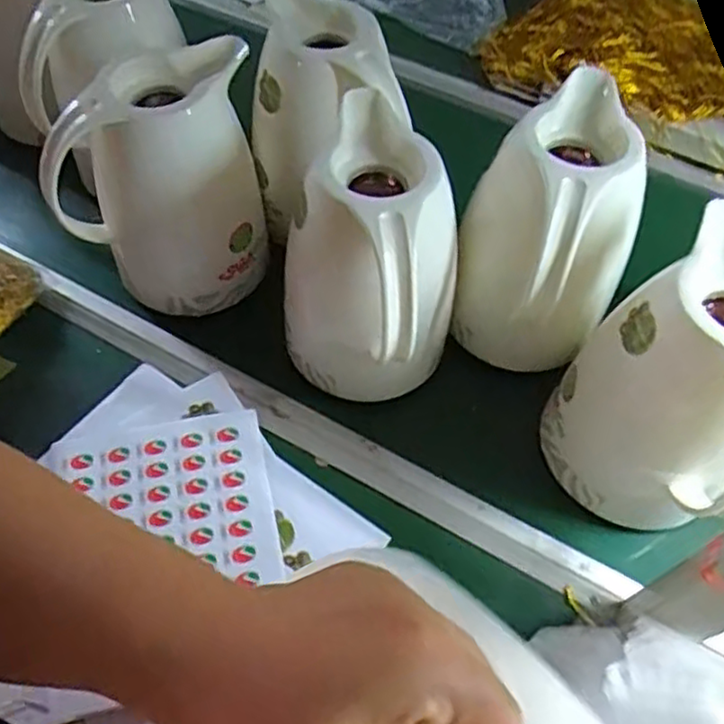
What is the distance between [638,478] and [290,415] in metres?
0.305

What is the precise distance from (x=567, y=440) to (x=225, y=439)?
30.4 cm

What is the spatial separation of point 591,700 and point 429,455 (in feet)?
0.786

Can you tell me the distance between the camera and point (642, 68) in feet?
2.841

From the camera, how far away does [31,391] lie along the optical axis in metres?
0.644

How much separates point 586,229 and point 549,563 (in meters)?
0.279

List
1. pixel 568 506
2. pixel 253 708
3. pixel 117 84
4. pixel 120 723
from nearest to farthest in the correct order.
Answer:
pixel 253 708, pixel 120 723, pixel 117 84, pixel 568 506

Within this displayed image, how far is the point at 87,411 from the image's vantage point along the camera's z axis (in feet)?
2.116

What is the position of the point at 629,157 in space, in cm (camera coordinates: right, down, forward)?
(20.6, -15.8, 53.0)

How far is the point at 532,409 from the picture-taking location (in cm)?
66.6

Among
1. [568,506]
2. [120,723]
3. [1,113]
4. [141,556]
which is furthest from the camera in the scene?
[1,113]

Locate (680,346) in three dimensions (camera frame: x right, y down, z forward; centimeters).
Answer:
(22.6, -1.1, 49.5)

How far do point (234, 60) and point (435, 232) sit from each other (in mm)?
237

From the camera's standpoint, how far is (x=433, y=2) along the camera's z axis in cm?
98.8

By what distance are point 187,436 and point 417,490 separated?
0.216 m

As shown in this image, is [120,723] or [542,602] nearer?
[120,723]

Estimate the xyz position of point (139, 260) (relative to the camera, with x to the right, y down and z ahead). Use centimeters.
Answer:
(-22.9, -10.5, 69.2)

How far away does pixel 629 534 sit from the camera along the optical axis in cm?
62.8

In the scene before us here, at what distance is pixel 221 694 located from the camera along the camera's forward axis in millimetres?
207

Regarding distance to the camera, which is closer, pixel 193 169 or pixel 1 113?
pixel 193 169

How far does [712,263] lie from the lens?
49.2 cm

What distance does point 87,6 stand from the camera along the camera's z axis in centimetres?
61.1

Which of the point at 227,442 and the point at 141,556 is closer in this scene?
the point at 141,556
